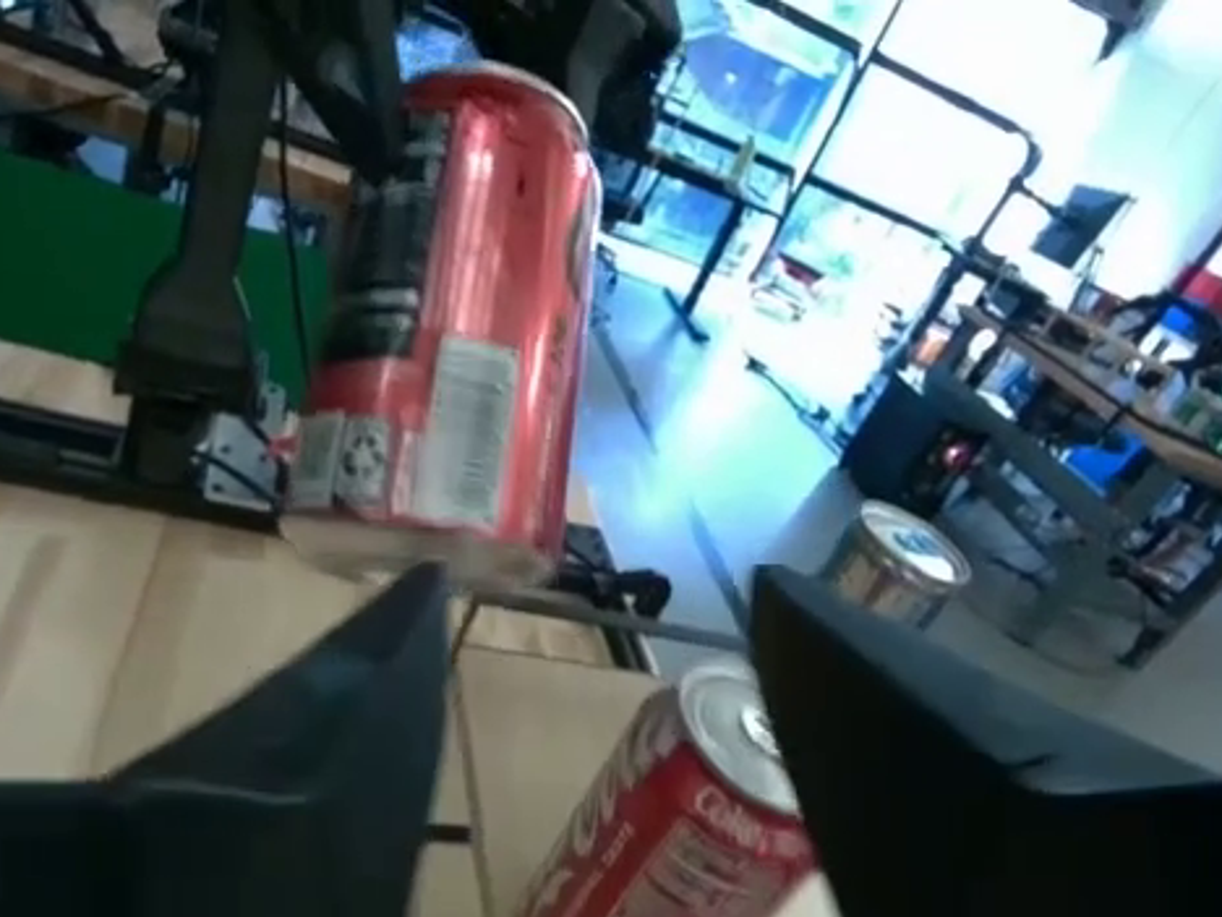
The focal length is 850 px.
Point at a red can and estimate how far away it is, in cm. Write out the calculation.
Location: (437, 427)
Endpoints: (332, 308), (584, 335)
Size in the image = √((584 - 332)² + (335 - 308)²) = 253 px
Physical size ≈ 6.0 cm
Depth = focal length × physical size / size in the image = 850 × 6.0 / 253 = 20.2 cm
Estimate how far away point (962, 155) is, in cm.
449.3
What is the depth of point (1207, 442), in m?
2.788
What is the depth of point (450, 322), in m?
0.192
